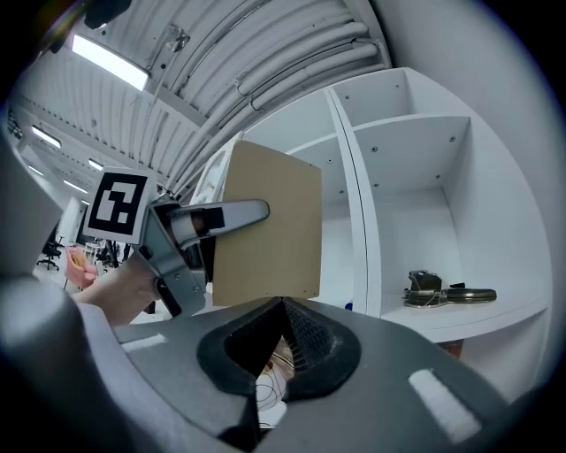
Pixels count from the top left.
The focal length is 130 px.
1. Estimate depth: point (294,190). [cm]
19.7 cm.
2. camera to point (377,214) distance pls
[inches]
Somewhere near 13.8 in.
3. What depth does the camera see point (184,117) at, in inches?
Around 40.6 in.
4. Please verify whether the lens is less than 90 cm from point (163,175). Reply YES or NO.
NO
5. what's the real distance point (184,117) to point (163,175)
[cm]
Approximately 202.2 cm.
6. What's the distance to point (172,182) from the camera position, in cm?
200.3 cm or so.
